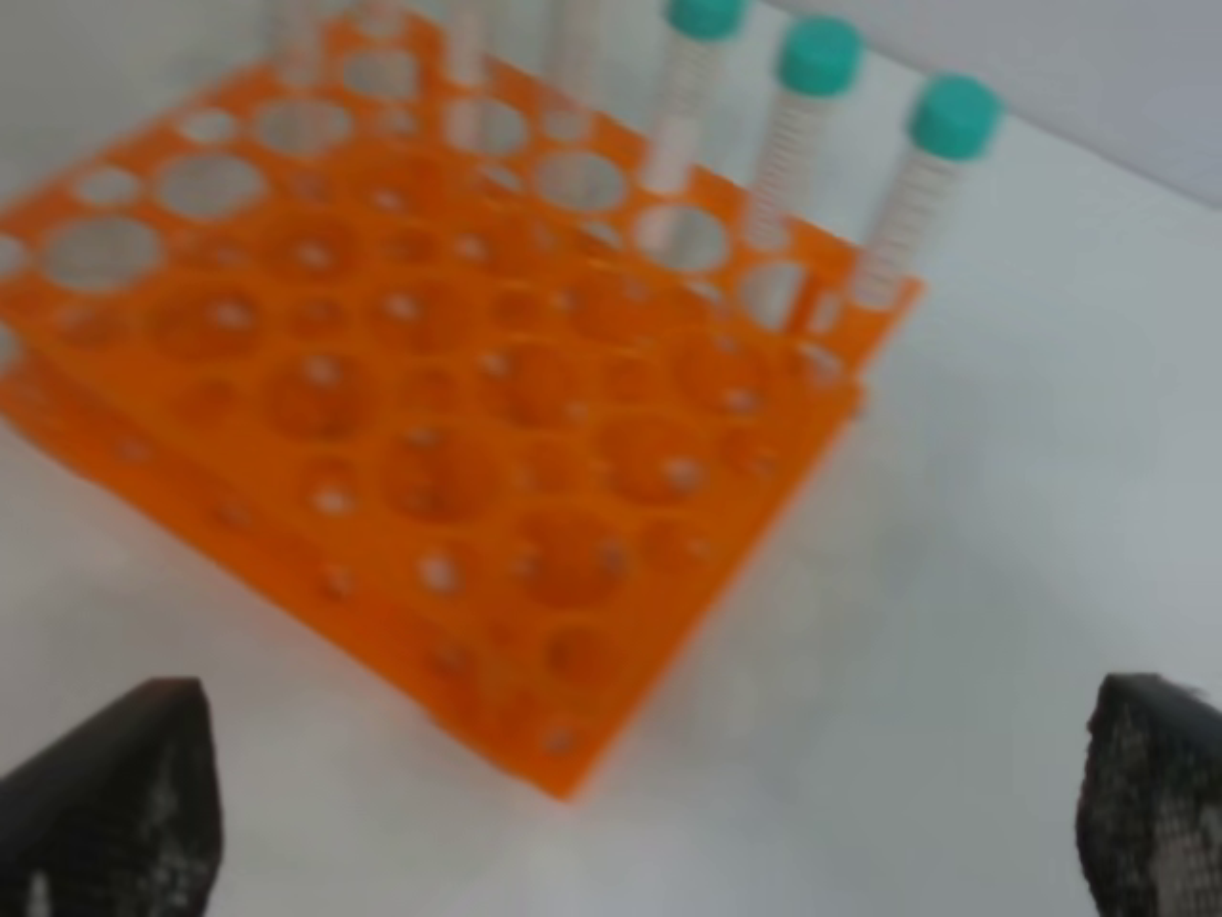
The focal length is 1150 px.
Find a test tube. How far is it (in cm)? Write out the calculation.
Location: (957, 115)
Edges: (867, 308), (973, 81)
Size in pixels = sqrt((973 - 867)**2 + (308 - 81)**2) = 251 px
Physical size ~ 6.1 cm
Depth = focal length * physical size / size in pixels = 1150 * 6.1 / 251 = 27.9 cm
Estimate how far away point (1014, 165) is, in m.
0.46
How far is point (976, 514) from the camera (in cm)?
34.2
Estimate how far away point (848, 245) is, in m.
0.32
